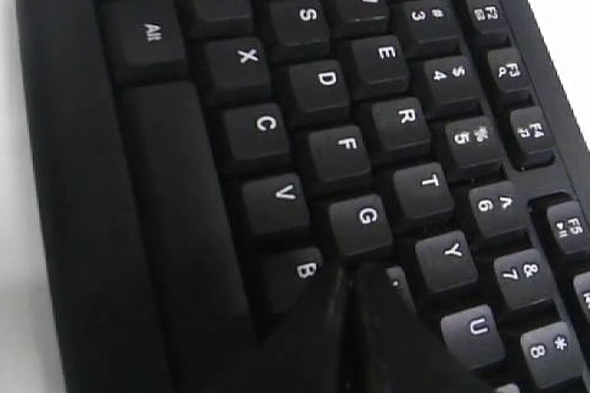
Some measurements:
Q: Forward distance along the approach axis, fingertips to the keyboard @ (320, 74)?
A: 5.6 cm
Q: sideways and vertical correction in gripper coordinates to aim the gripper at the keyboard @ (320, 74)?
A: 0.7 cm to the left, 4.2 cm up
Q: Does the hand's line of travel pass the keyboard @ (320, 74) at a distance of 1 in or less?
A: no
